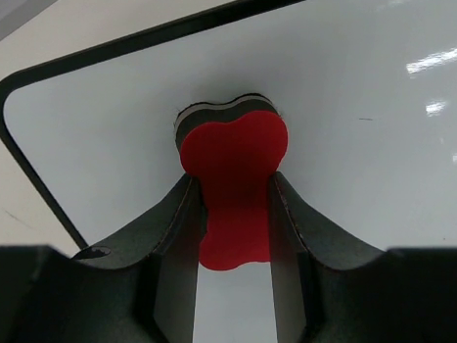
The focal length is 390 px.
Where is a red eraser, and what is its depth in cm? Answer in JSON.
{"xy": [233, 149], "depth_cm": 13.3}
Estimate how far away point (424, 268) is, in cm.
3.3
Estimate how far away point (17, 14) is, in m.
0.405
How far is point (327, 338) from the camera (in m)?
0.058
